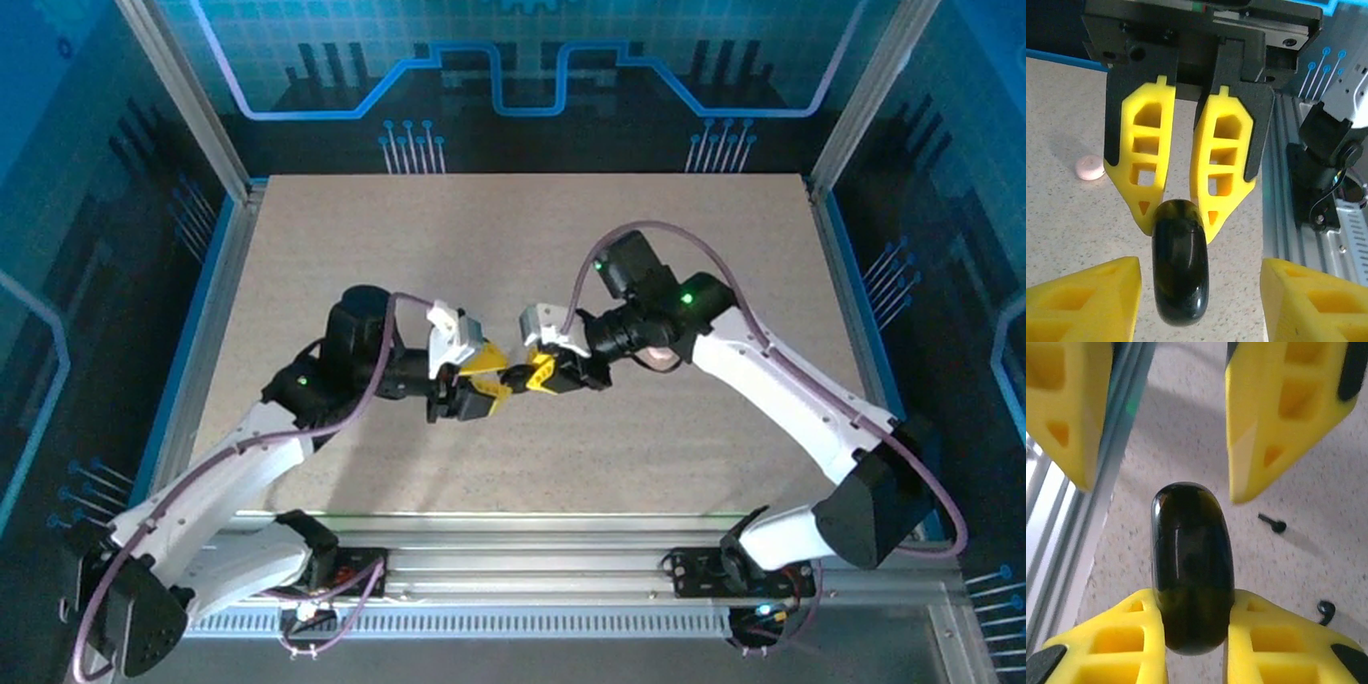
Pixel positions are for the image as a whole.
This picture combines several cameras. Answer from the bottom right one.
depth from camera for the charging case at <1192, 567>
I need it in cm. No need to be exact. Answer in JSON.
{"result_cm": 8}

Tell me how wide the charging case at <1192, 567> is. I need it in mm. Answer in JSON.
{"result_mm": 20}

